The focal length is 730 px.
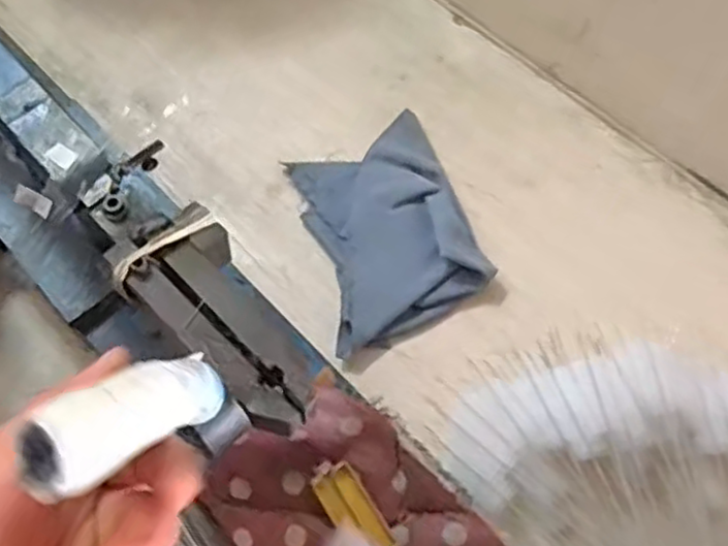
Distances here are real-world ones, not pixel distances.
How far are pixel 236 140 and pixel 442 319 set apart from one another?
20.8 cm

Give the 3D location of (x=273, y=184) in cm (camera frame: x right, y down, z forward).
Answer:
(-6.9, -6.7, 54.4)

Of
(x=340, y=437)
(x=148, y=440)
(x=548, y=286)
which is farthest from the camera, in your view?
(x=548, y=286)

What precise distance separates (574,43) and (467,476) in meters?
0.340

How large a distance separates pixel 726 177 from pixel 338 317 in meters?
0.306

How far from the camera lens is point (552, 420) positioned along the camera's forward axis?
1.453 feet

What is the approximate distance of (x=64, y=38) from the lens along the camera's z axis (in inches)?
23.52

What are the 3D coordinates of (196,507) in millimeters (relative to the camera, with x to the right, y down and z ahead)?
(-90, 125, 389)

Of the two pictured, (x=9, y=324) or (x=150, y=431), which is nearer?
(x=150, y=431)

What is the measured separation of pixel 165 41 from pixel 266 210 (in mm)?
189

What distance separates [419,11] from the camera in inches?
24.69

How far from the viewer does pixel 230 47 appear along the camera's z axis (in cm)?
59.8

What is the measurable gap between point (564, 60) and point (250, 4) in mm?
265

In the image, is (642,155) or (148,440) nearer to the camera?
(148,440)

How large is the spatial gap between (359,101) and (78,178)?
289 mm

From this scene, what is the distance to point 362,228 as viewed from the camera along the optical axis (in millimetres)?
518

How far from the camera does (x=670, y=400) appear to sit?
450mm

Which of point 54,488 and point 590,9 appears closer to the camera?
point 54,488

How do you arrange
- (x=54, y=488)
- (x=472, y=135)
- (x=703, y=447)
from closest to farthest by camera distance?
(x=54, y=488)
(x=703, y=447)
(x=472, y=135)

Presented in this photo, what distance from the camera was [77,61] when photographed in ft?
1.922

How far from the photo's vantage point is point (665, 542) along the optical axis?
433mm

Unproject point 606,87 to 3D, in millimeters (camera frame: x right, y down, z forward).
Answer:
(185, -143, 575)

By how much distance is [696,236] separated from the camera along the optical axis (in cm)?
54.6
